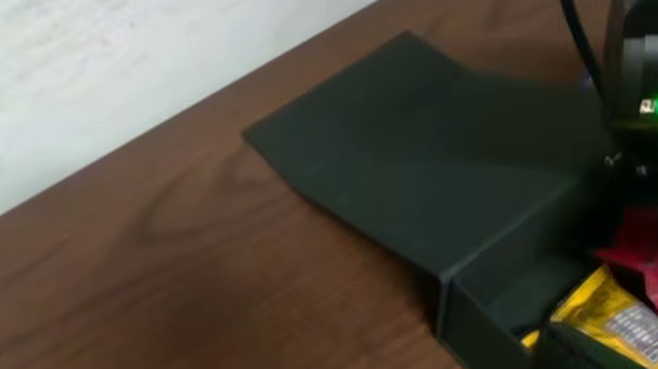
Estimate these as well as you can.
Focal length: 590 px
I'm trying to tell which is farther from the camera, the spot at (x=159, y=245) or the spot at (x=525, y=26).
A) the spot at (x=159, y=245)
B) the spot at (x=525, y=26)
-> B
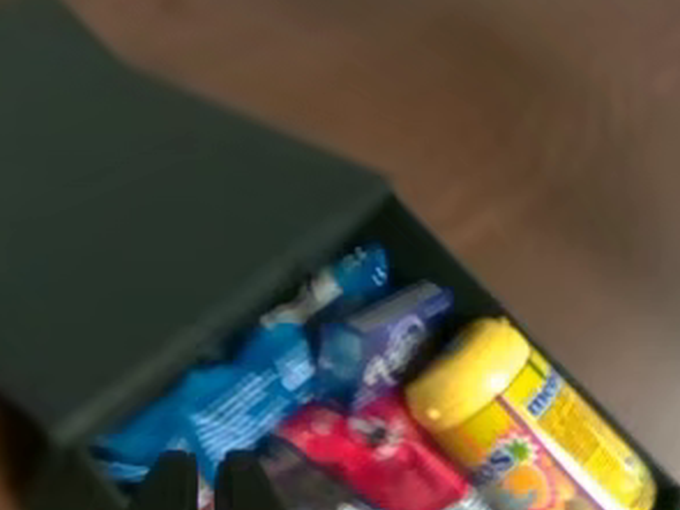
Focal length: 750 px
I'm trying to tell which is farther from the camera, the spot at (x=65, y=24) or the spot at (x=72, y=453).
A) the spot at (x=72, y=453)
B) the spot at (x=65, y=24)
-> B
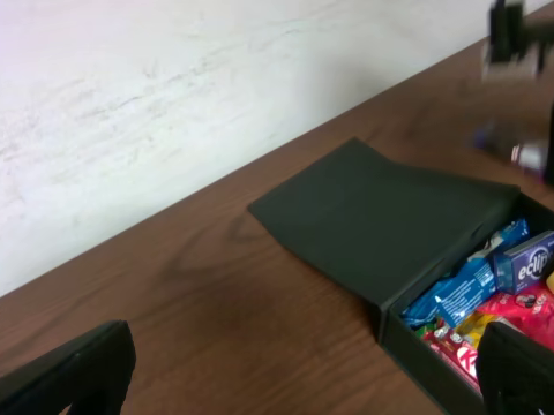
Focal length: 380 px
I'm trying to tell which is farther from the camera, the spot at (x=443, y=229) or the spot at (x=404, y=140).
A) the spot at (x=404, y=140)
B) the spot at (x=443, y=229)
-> A
